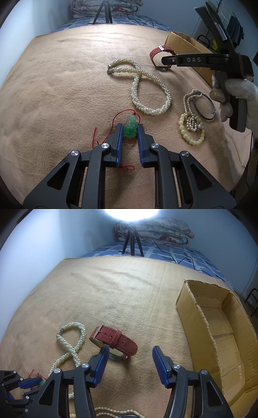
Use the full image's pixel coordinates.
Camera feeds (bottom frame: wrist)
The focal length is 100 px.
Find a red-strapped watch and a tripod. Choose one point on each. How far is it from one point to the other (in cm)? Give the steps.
Red-strapped watch: at (114, 339), depth ≈ 10.1 cm
Tripod: at (133, 243), depth ≈ 33.8 cm
Offset in the image plane ≈ 36.5 cm
Depth offset = 33.8 − 10.1 = 23.7 cm
Total distance = √(offset in the image plane² + depth offset²) = √(36.5² + 23.7²) = 43.5 cm
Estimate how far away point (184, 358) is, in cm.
13.0
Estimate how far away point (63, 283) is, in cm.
27.5
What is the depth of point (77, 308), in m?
0.201
